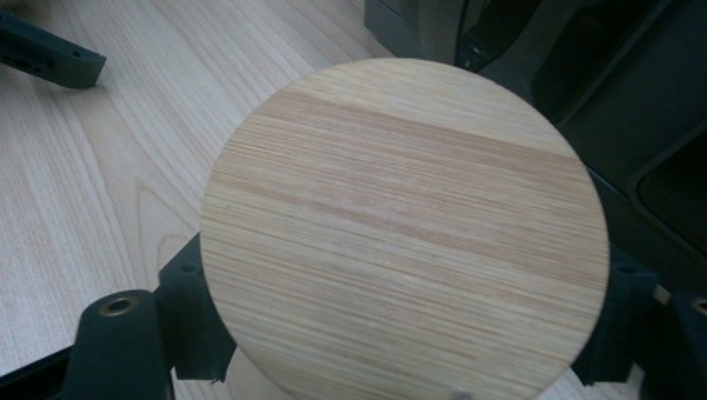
The surface at column 511, row 139 lies at roughly 67 mm from the camera.
Between the surface at column 439, row 55 and the lid at column 404, row 225, the lens is nearest to the lid at column 404, row 225.
The camera's distance to the surface at column 214, row 130 is greater than its distance to the surface at column 54, row 334 by 42 mm.
The surface at column 265, row 79 has a depth from the camera of 191 mm.
The surface at column 107, row 334 and the surface at column 90, row 207 differ in depth, and the closer of them is the surface at column 107, row 334.
Straight-line distance, the lid at column 404, row 225 to the surface at column 214, row 130: 142 mm.
The surface at column 107, row 334 and the surface at column 511, row 139 are 79 mm apart.
